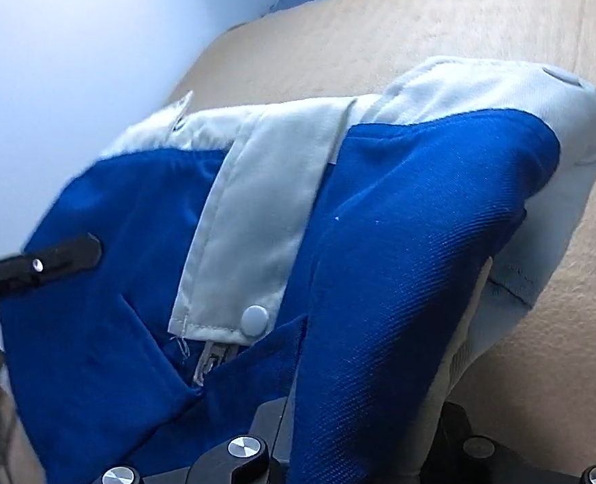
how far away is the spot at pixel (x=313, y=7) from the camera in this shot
About 66.2 centimetres.
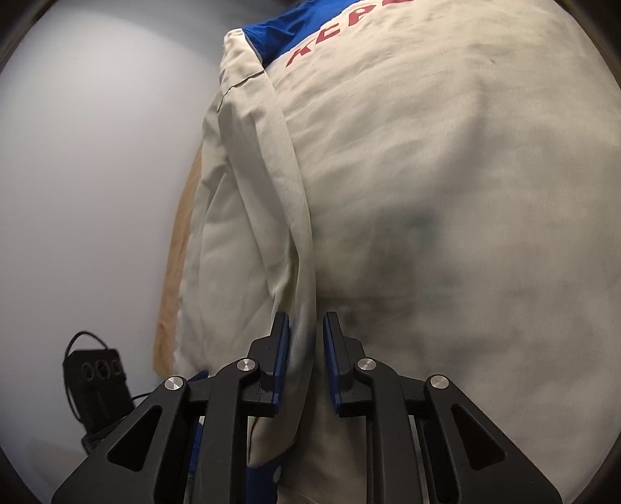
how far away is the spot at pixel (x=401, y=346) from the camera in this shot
About 10.2 centimetres.
